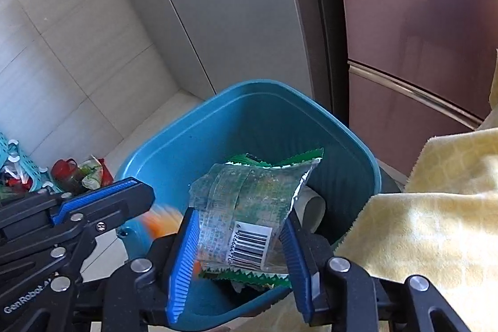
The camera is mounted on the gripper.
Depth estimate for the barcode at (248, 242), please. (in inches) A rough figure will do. It's roughly 4in from the lens.
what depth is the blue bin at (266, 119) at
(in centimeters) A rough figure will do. About 29cm.
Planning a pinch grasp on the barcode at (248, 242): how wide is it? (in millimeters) About 16mm.
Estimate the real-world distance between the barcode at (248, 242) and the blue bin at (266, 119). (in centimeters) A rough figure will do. Straight line: 19cm.
